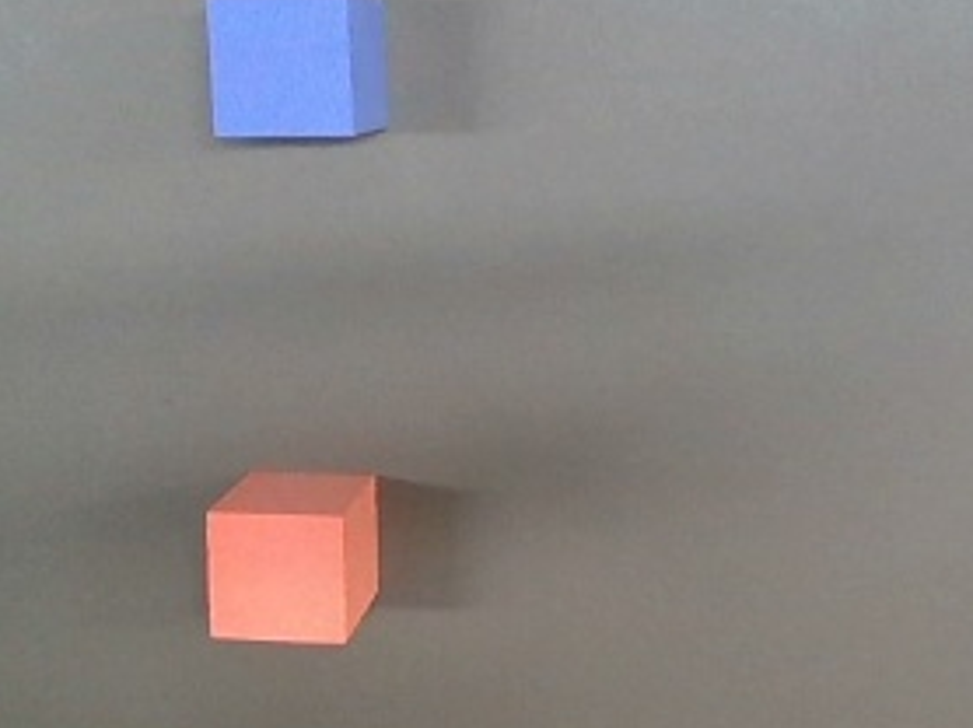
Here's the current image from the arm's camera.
Prompt: the orange block at (292, 533) how wide
A rough figure will do.
Response: About 7 cm across.

Prompt: Can you tell how far the orange block at (292, 533) is from the camera? A rough figure will do.
Response: The depth is 60 cm.

Prompt: Looking at this photo, what's the depth of the blue block at (299, 61)? A rough figure will do.
Response: Depth: 56 cm.

